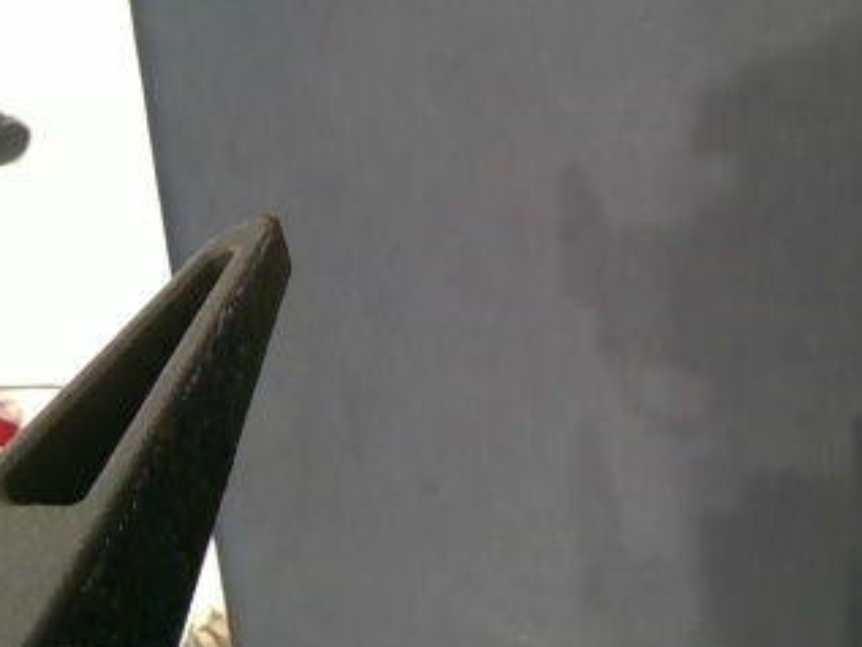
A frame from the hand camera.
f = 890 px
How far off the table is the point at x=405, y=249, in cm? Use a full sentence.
Measured up from the table, the point at x=405, y=249 is at 0.0 cm.
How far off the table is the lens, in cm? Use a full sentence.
The camera is 31.0 cm above the table.
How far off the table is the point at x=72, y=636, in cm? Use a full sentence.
The point at x=72, y=636 is 26.3 cm above the table.
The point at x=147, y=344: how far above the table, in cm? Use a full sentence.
Measured up from the table, the point at x=147, y=344 is at 23.5 cm.
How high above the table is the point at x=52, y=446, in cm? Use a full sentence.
Relative to the table, the height of the point at x=52, y=446 is 24.9 cm.
